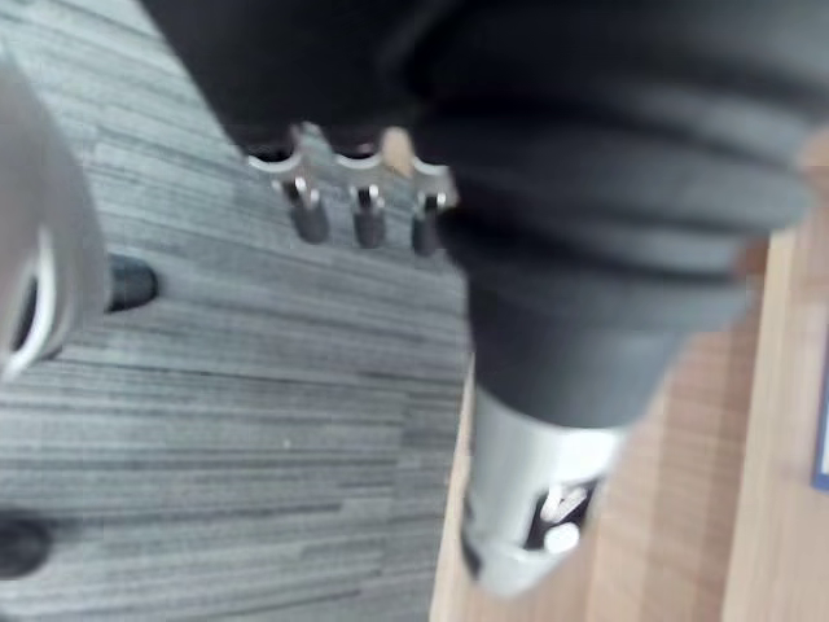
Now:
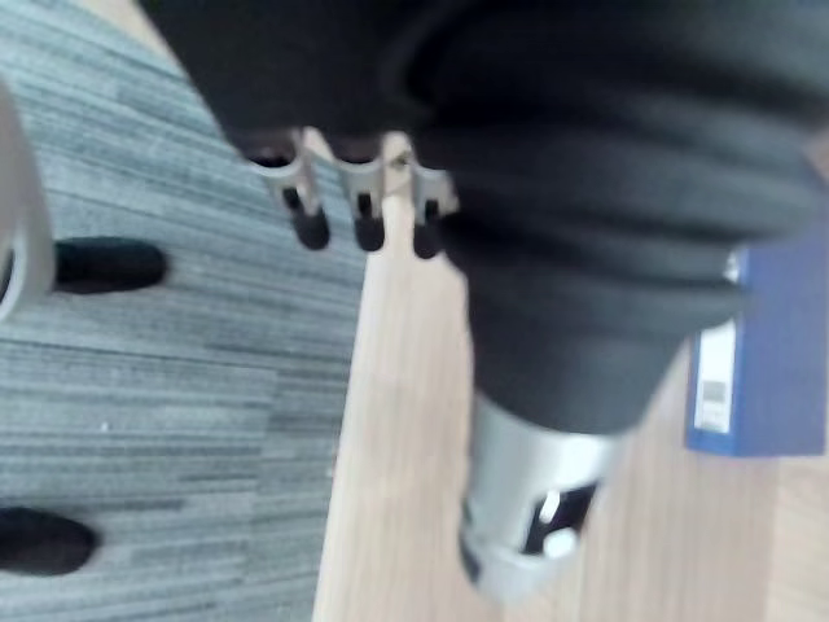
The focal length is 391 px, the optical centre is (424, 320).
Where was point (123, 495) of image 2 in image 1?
[297, 500]
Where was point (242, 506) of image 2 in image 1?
[383, 508]
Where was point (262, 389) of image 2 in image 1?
[397, 409]
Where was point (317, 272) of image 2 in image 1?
[438, 306]
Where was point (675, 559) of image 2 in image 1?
[796, 575]
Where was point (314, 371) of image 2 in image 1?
[436, 392]
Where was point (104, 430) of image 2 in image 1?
[285, 446]
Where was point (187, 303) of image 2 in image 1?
[344, 338]
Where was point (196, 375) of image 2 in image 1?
[350, 398]
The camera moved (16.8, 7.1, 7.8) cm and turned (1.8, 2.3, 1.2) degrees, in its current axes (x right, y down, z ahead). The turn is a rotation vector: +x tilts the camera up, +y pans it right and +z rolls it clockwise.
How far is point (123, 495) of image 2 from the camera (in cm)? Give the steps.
In image 1: (297, 500)
Lens distortion: small
Without the rotation = (297, 500) rotated by (-1.8, -2.3, -1.2) degrees = (281, 521)
Parallax in x = 281 - 123 = 158 px
Pixels from centre = 281 - 424 = -143 px
Depth = (focal length × move right - pixels from centre × move ahead) / parallax = (391 × 16.8 - (-143) × 7.8) / 158 = (6568.8 - (-1115.4)) / 158 = 7684.2 / 158 = 48.6 cm
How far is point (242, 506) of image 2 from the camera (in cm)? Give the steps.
In image 1: (383, 508)
Lens distortion: small
Without the rotation = (383, 508) rotated by (-1.8, -2.3, -1.2) degrees = (370, 525)
Parallax in x = 370 - 242 = 128 px
Pixels from centre = 370 - 424 = -54 px
Depth = (focal length × move right - pixels from centre × move ahead) / parallax = (391 × 16.8 - (-54) × 7.8) / 128 = (6568.8 - (-421.2)) / 128 = 6990 / 128 = 54.6 cm
